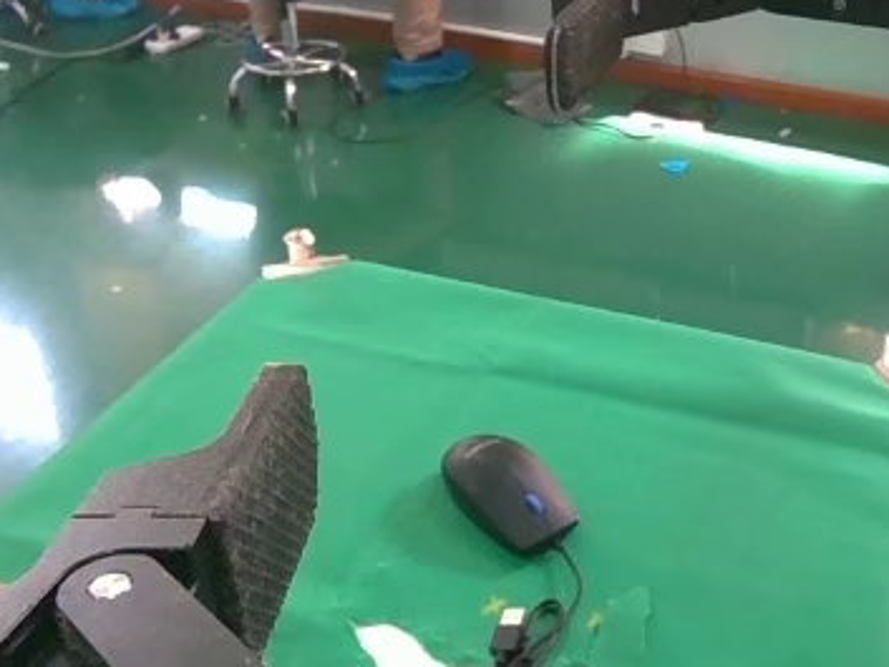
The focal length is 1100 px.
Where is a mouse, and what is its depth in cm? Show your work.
Pixel: (507, 489)
Edges: (475, 523), (540, 459)
Size in the image = √((540 - 475)² + (523 - 459)²) = 91 px
True size ≈ 5.7 cm
Distance = focal length · true size / size in the image = 1100 · 5.7 / 91 = 68.9 cm
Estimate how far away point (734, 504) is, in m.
0.696
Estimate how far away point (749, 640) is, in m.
0.610
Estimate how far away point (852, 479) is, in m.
0.723
